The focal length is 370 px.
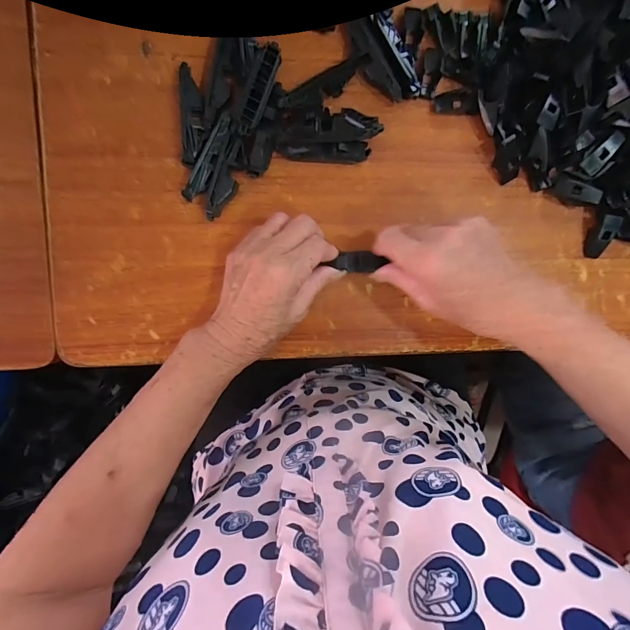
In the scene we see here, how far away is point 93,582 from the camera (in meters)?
0.250

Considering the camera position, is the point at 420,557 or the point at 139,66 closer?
the point at 420,557

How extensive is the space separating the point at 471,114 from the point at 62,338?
1.364ft

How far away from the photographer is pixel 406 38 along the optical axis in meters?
0.327

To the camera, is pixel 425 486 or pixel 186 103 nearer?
pixel 425 486

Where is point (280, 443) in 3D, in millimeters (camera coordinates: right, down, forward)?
(-30, 111, 322)

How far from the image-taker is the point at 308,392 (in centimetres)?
39.3

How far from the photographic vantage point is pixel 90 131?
31.0 centimetres

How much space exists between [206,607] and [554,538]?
0.632 ft

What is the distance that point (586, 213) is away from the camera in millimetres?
360

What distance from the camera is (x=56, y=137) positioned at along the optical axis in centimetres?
30.7

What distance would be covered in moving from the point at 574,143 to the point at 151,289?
405 mm

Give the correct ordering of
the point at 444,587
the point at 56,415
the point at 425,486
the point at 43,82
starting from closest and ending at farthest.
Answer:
the point at 444,587
the point at 425,486
the point at 43,82
the point at 56,415

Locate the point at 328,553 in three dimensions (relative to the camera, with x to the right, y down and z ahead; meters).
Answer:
(0.007, 0.128, 0.198)

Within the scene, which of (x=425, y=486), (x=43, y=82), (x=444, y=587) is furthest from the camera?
(x=43, y=82)

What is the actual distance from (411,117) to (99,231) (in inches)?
11.57

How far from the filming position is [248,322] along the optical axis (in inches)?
11.26

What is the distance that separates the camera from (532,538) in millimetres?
206

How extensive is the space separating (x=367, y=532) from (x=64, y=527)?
0.196m

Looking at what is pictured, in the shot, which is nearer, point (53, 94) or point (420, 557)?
point (420, 557)

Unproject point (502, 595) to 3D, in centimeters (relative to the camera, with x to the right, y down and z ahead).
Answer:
(8.4, 12.6, 16.7)

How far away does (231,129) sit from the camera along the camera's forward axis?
309 millimetres

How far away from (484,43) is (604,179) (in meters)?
0.168
